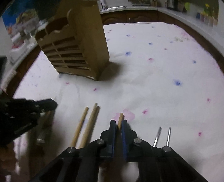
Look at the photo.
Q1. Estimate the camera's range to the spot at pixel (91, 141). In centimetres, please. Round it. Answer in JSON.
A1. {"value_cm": 12}

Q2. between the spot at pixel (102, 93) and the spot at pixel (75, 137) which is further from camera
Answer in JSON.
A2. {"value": "spot at pixel (102, 93)"}

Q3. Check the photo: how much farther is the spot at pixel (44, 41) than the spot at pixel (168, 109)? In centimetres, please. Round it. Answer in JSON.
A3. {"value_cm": 3}

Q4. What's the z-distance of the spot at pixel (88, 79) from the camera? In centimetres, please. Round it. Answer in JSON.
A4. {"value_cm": 19}

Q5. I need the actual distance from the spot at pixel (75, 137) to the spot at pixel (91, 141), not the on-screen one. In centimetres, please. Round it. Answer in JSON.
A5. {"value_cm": 3}

